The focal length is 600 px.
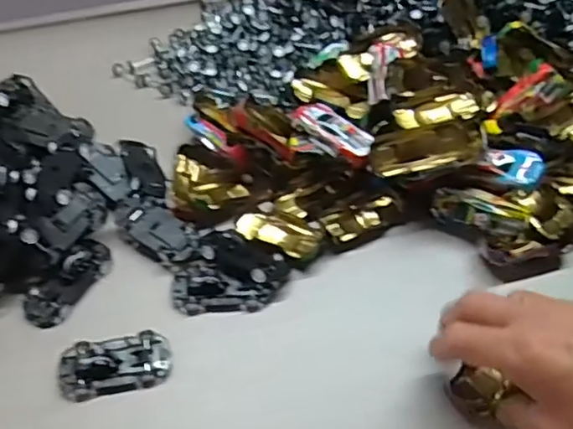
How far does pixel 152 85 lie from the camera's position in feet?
1.72

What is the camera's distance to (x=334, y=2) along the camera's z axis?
581 mm

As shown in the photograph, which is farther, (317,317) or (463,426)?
(317,317)

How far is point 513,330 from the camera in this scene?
0.971 feet

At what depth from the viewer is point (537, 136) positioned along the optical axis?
424 millimetres

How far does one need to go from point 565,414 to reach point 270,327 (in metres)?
0.18

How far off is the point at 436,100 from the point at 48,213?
28.4 cm

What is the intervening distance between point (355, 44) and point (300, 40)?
0.249 feet

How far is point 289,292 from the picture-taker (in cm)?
39.7

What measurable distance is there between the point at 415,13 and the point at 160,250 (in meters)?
0.28

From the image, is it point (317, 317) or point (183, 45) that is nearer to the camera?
point (317, 317)

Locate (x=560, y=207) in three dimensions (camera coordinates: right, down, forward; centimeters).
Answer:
(19.2, -0.5, 42.1)

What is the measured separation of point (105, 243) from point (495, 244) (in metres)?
0.27

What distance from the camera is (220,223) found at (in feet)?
1.38

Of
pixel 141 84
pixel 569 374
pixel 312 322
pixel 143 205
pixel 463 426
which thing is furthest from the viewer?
pixel 141 84

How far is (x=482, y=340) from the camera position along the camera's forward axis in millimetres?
302

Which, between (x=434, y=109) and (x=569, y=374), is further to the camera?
(x=434, y=109)

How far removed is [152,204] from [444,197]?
0.672ft

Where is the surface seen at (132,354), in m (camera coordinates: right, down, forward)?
(-0.092, 0.084, 0.360)

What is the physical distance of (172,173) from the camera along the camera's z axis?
447mm

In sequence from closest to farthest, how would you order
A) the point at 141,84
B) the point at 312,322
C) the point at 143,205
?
the point at 312,322, the point at 143,205, the point at 141,84

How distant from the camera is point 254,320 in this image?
38.5 centimetres

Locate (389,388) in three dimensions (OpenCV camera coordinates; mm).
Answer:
(61, 103, 354)
